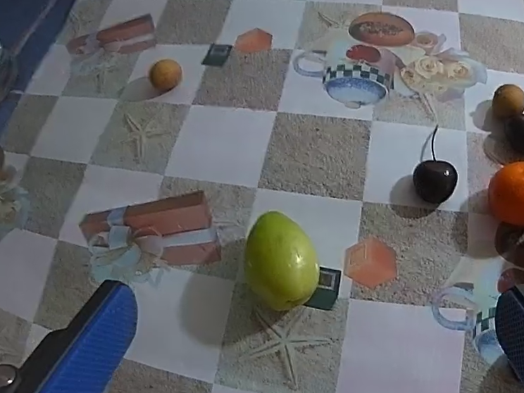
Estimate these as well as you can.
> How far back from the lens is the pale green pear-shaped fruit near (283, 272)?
Roughly 0.213 meters from the viewpoint.
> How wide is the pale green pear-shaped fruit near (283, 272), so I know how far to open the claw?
About 0.040 meters across.
